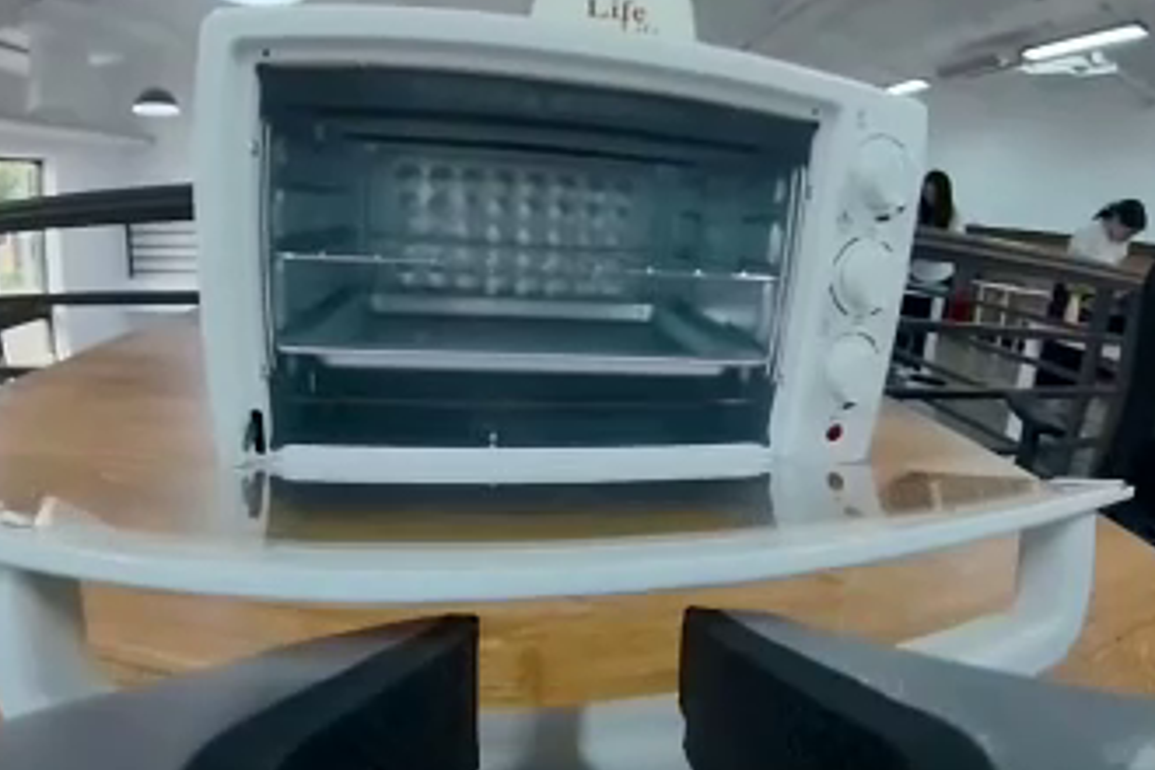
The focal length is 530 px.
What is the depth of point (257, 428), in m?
0.264
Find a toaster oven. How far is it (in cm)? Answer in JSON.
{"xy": [495, 246], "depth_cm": 50.3}
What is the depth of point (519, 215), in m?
0.497
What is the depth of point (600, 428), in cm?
32.3
